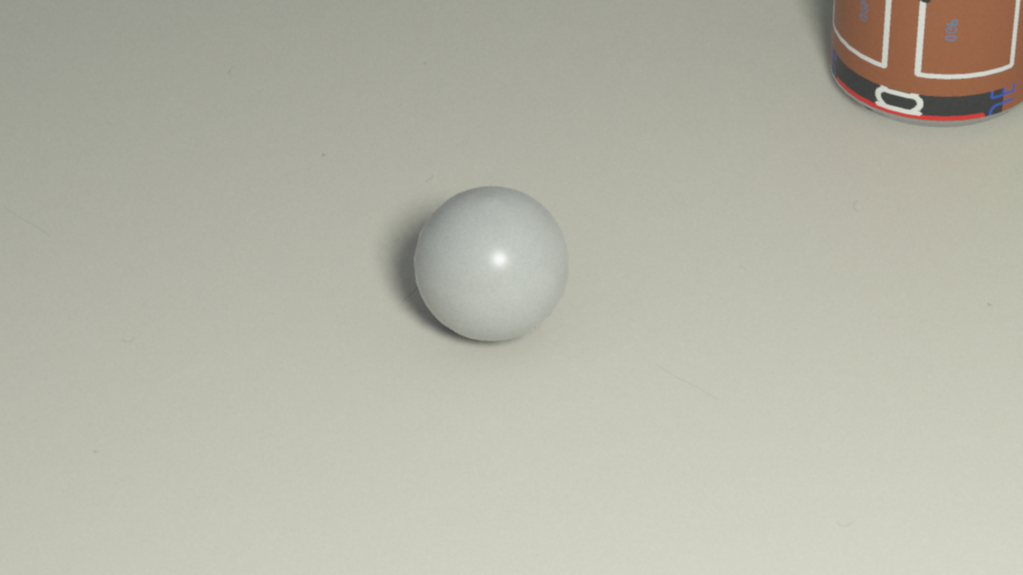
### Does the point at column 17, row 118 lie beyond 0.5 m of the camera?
yep

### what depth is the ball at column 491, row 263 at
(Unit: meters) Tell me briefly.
0.728 m or so.

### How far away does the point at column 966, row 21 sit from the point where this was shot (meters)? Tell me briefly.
It's roughly 0.810 m from the lens.

